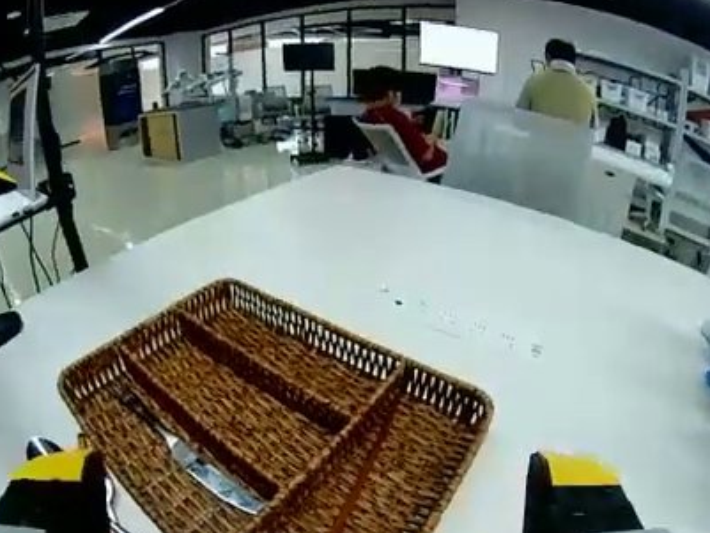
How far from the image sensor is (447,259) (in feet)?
2.077

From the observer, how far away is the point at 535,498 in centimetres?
8.4

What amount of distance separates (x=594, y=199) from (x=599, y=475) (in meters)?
2.741

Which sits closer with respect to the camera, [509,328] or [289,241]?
[509,328]

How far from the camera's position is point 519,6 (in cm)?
386.2

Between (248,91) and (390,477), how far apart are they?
6265mm

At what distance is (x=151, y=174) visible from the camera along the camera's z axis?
4.163 metres

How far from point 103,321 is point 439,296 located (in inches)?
19.15

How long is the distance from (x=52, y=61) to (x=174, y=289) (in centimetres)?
701.2

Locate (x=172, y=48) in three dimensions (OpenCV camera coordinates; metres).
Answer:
(-3.224, -4.146, 5.501)

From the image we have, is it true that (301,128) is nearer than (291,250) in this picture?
No

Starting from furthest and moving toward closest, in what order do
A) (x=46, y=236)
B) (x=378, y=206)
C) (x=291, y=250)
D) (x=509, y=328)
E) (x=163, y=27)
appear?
(x=163, y=27) → (x=46, y=236) → (x=378, y=206) → (x=291, y=250) → (x=509, y=328)

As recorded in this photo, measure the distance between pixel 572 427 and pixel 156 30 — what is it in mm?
7642

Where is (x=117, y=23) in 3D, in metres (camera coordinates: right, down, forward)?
(-3.742, -4.171, 4.308)

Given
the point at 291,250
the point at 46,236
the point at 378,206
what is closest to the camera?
the point at 291,250

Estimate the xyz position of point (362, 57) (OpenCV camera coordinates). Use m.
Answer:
(0.202, -3.485, 5.561)

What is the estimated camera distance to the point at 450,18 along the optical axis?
4729 mm

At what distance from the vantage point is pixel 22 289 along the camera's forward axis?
1833 mm

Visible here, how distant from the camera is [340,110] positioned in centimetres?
464.6

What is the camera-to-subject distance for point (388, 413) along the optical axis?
0.336m

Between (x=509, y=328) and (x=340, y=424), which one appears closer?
(x=340, y=424)

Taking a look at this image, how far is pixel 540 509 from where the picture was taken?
7.6 centimetres

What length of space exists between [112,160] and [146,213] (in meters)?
3.141
